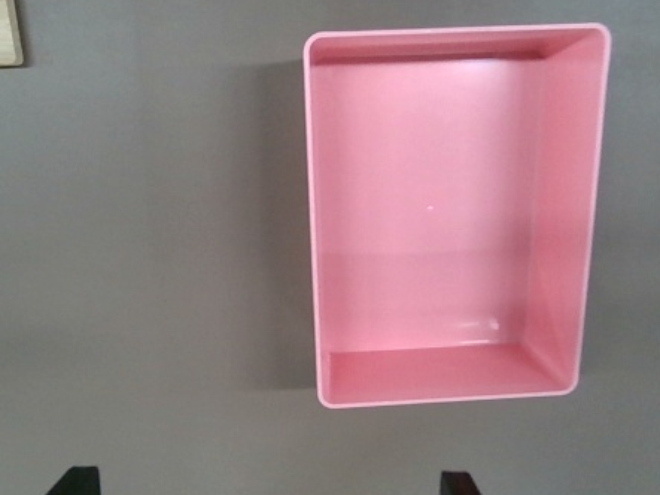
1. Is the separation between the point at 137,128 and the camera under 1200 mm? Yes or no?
Yes
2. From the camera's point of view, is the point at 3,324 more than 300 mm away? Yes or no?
Yes
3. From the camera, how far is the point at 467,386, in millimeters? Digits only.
541
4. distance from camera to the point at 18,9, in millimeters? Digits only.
517
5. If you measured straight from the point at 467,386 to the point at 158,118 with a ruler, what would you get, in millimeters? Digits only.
387
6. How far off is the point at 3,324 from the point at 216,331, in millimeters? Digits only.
221
